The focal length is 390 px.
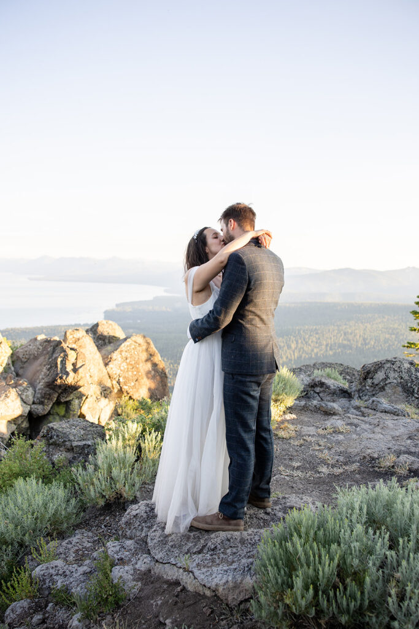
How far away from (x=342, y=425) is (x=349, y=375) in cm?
653

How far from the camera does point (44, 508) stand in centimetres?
384

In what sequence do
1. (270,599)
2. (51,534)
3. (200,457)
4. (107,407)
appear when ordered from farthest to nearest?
(107,407)
(51,534)
(200,457)
(270,599)

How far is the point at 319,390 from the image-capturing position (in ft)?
29.8

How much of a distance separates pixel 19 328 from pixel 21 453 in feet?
183

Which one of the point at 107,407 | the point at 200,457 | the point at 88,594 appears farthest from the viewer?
the point at 107,407

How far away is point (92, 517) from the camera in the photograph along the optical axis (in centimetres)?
411

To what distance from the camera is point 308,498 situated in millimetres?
3625

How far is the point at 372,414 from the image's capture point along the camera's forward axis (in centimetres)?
738

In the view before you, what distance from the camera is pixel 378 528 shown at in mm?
2322

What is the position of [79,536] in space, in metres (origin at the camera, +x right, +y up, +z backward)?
(-1.23, -2.10, -3.68)

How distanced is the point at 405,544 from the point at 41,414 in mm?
6768

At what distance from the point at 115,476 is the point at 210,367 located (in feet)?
6.30

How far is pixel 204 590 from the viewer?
8.36ft

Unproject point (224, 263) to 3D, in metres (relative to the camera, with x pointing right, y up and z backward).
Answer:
(0.11, 0.38, -2.91)

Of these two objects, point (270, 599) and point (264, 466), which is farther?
point (264, 466)

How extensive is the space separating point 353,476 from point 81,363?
5.48m

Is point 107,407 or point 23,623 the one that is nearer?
point 23,623

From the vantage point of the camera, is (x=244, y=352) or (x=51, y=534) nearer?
(x=244, y=352)

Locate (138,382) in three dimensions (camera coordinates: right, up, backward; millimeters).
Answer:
(-1665, -1599, -9164)

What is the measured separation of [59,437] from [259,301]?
3.71 metres

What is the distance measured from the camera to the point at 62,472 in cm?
462

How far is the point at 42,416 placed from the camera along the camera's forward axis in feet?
24.6
